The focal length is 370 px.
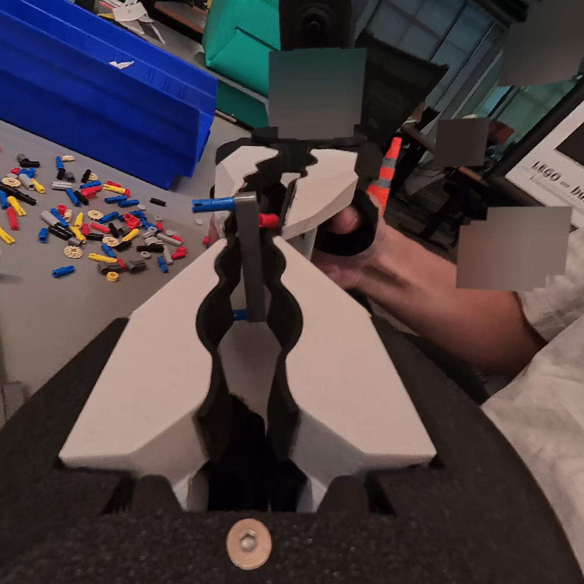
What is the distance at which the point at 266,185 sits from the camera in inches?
7.97

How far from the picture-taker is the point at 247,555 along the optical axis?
5.3 cm

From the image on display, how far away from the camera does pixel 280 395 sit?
0.076m

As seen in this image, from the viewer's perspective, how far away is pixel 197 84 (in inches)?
20.71

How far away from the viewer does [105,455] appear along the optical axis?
0.202 feet

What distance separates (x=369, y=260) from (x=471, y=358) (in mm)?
197

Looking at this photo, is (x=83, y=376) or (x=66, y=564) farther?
(x=83, y=376)

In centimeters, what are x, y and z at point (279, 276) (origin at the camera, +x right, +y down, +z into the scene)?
(-0.4, -0.5, 11.2)

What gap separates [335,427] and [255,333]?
9.67 inches

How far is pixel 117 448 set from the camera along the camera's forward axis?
63 mm

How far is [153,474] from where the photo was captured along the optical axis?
59 mm

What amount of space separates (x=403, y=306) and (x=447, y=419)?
0.313 m

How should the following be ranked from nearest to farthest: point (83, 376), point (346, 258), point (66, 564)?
point (66, 564), point (83, 376), point (346, 258)

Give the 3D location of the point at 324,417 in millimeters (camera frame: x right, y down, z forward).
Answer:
(6, 23, 72)

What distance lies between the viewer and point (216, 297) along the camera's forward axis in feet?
0.333

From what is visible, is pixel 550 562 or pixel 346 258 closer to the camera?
pixel 550 562

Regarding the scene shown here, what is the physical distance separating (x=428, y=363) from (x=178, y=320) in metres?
0.060

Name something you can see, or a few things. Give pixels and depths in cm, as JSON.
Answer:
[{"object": "short dark grey beam", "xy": [254, 272], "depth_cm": 14.4}, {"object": "blue bin", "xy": [51, 71], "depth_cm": 32.8}, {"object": "blue pin", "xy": [211, 204], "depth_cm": 13.3}]
